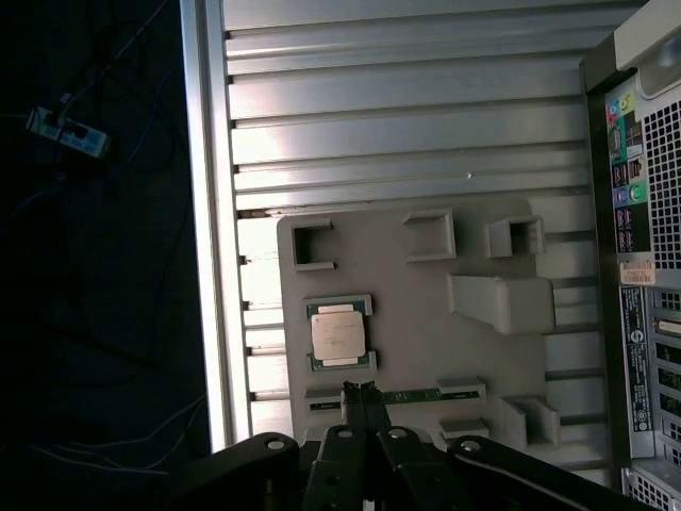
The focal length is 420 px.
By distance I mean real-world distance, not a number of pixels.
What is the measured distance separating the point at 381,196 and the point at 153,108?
1105 millimetres

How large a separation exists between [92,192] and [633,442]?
52.94 inches

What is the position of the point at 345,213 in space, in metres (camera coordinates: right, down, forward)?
(0.006, -0.043, 0.362)

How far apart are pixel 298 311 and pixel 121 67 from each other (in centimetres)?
122.3

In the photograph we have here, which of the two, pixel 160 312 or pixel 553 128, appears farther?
pixel 160 312

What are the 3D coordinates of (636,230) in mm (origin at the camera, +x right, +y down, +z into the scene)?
(228, -25, 318)

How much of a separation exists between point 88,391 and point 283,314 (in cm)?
114.6

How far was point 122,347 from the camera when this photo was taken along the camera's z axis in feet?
3.987

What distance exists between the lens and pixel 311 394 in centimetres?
34.9

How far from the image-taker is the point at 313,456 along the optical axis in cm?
11.1

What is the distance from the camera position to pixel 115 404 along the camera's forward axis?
1.222m

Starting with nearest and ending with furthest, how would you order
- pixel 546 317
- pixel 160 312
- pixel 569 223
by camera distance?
1. pixel 546 317
2. pixel 569 223
3. pixel 160 312

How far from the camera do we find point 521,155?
363mm

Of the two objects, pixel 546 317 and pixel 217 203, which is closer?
pixel 546 317

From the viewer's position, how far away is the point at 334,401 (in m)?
0.336

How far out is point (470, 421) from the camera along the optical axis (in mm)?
353

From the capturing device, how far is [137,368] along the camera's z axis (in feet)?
3.991

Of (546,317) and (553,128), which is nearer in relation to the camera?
(546,317)

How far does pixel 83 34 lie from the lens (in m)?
1.233

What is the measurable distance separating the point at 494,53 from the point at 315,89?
15.9 cm

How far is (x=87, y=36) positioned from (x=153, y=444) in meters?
1.217

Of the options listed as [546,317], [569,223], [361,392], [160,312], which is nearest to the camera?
[361,392]

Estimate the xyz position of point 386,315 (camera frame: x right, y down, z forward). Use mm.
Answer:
(41, 44, 359)
